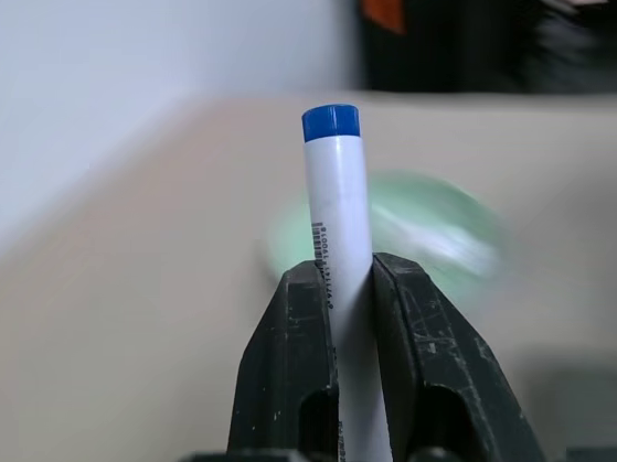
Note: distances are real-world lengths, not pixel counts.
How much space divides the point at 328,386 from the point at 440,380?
1.6cm

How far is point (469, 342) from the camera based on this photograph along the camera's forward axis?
67 millimetres

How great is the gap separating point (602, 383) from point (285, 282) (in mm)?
273

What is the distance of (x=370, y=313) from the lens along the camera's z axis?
0.306 feet

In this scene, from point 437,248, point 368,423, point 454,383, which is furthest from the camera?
point 437,248

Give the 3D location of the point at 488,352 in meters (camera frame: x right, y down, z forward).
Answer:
(0.027, 0.018, 0.066)

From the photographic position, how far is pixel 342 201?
0.10 meters

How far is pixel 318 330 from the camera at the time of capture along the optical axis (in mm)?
68

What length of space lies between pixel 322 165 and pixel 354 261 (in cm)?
2.2

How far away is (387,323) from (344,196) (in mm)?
30

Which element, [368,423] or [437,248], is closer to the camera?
[368,423]

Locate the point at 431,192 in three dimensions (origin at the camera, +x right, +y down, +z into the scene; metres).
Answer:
(0.112, -0.035, 0.401)

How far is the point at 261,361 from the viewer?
0.07 meters

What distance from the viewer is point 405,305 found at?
0.07 meters

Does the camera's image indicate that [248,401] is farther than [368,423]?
No

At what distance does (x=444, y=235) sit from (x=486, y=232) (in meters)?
0.04

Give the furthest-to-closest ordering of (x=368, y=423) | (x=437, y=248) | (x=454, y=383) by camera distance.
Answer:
(x=437, y=248), (x=368, y=423), (x=454, y=383)

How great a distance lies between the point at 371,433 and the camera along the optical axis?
94 millimetres

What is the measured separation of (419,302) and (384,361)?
0.01 m

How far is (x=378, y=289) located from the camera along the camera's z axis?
0.297ft

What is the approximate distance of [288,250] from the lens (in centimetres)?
38.6

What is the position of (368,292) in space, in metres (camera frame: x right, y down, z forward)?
(0.013, 0.013, 0.094)
